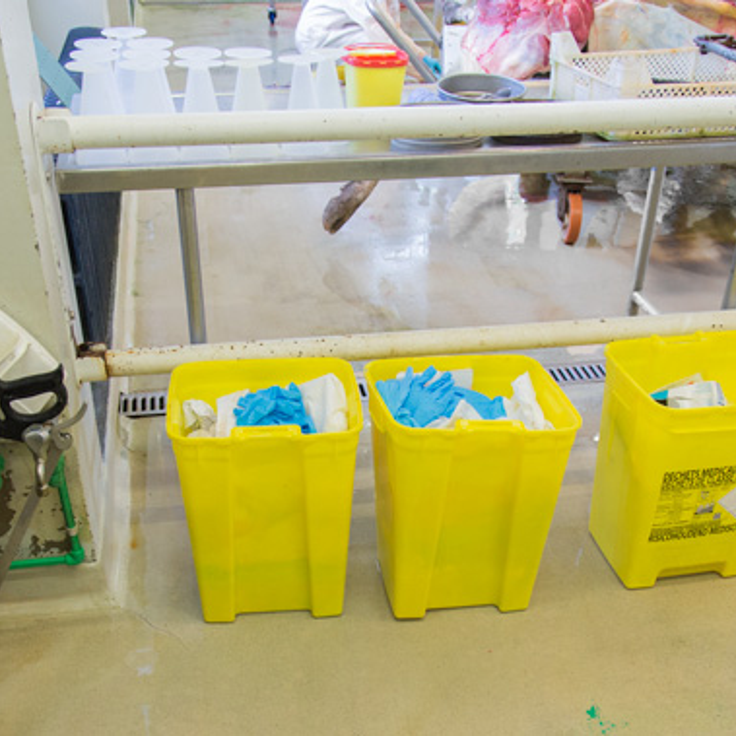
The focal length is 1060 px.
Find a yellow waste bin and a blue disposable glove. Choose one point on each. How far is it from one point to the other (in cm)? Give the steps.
Yellow waste bin: at (467, 492), depth: about 181.2 cm
Blue disposable glove: at (432, 399), depth: about 185.4 cm
Offset across the image: about 16.7 cm
Depth offset = 185.4 - 181.2 = 4.2 cm
Total distance = sqrt(offset across the image^2 + depth offset^2) = sqrt(16.7^2 + 4.2^2) = 17.2 cm
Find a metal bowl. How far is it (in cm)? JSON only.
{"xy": [478, 88], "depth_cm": 226.0}
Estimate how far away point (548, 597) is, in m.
2.029
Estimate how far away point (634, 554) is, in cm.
200.3
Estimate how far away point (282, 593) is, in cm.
195.4
